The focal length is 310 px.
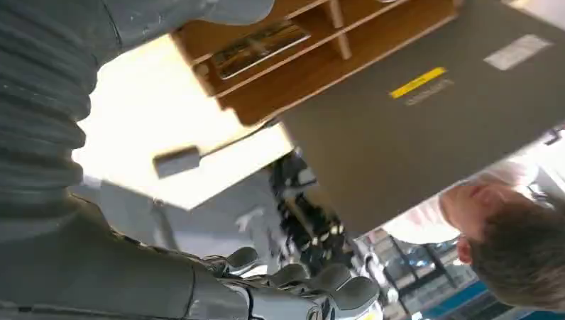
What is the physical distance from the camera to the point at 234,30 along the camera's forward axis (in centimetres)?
20.3

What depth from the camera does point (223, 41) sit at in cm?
19.9

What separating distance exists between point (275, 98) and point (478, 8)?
389mm

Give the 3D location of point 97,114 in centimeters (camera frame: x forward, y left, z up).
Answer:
(36.0, 21.4, 5.3)

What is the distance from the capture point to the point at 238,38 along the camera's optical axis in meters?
0.200

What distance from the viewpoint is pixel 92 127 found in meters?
0.372

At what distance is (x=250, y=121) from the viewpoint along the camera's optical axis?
237 millimetres

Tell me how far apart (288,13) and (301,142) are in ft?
0.692

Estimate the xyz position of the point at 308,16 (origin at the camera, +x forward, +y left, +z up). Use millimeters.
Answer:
(231, -20, 108)

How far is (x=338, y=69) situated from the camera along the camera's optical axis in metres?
0.239

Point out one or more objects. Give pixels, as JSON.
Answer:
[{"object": "box", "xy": [308, 42]}, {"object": "sensor", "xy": [177, 162]}, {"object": "laptop lid", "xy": [429, 113]}]

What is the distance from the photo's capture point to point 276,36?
0.622ft

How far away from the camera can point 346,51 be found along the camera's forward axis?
0.777 ft
